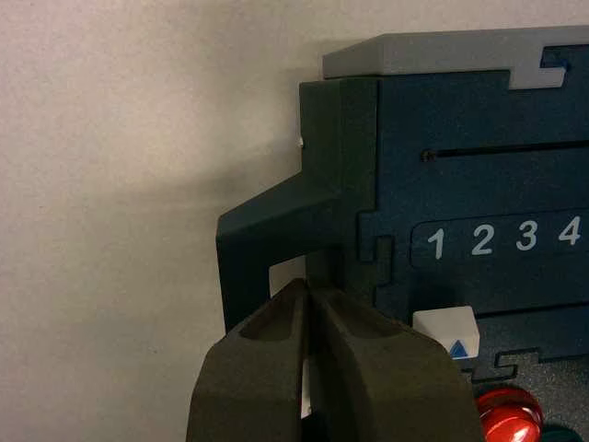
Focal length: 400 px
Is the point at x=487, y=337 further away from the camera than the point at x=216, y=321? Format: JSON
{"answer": false}
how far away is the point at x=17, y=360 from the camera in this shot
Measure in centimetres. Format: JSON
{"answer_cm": 20}
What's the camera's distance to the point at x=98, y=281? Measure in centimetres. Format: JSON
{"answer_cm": 19}
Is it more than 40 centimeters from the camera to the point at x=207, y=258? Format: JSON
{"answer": false}
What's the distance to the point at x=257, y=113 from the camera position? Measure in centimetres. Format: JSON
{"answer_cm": 17}
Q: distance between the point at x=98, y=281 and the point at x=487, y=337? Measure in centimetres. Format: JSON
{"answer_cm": 17}
